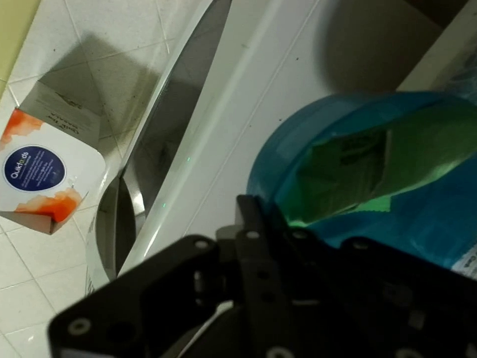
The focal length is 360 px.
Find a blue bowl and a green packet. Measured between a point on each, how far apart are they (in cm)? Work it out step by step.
Blue bowl: at (429, 219), depth ≈ 19.4 cm
Green packet: at (369, 164), depth ≈ 14.9 cm
Offset in the image plane ≈ 6.1 cm
Depth offset = 19.4 − 14.9 = 4.5 cm
Distance = √(offset in the image plane² + depth offset²) = √(6.1² + 4.5²) = 7.6 cm
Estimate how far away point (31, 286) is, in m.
0.649
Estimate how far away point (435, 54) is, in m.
0.199
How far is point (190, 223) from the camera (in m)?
0.322
